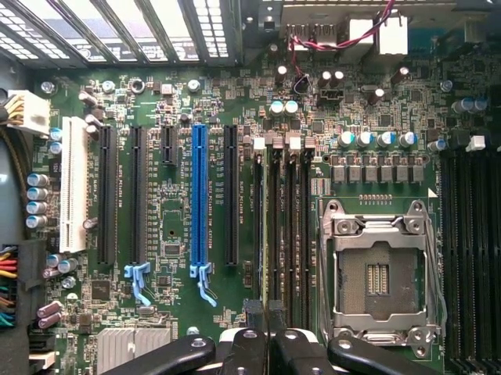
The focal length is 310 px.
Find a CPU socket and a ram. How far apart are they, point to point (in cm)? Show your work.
CPU socket: pixel (378, 276), depth: about 20.2 cm
Ram: pixel (264, 235), depth: about 20.0 cm
Gap in the image plane: about 8.0 cm
Depth gap = 20.2 - 20.0 = 0.2 cm
Distance = sqrt(gap in the image plane^2 + depth gap^2) = sqrt(8.0^2 + 0.2^2) = 8.0 cm
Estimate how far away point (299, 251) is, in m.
0.204
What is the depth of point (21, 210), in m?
0.206
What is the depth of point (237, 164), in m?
0.203
